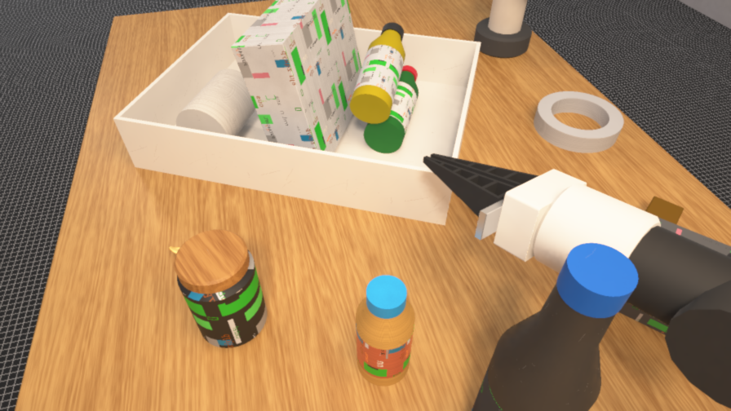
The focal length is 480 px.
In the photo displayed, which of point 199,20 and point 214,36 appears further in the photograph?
point 199,20

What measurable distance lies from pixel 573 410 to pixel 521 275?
246 mm

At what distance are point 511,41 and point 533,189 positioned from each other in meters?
0.533

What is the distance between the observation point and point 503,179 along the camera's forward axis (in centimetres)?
37.4

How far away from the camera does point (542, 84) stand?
756 mm

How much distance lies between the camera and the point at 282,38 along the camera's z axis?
486 mm

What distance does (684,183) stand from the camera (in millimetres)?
594

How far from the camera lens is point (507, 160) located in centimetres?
62.6

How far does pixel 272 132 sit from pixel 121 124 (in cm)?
18.0

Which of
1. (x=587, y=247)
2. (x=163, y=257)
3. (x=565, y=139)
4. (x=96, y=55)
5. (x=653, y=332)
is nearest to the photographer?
(x=587, y=247)

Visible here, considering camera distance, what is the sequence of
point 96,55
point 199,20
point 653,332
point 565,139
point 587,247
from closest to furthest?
point 587,247
point 653,332
point 565,139
point 199,20
point 96,55

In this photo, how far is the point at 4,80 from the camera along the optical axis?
7.655 ft

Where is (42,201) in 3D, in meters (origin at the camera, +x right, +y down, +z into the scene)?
(-1.168, -0.013, 1.742)

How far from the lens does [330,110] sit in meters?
0.597

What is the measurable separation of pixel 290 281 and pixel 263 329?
57mm

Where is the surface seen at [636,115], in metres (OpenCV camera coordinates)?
(1.189, -0.395, 2.109)

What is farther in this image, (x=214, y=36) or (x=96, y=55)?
(x=96, y=55)

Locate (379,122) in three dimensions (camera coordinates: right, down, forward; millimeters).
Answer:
(18, -102, 593)

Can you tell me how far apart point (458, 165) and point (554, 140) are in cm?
30.0

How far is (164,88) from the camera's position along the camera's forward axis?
25.18 inches

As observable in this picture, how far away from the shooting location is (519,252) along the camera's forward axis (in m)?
0.341

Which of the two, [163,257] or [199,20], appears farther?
[199,20]

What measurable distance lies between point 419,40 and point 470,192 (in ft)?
1.358
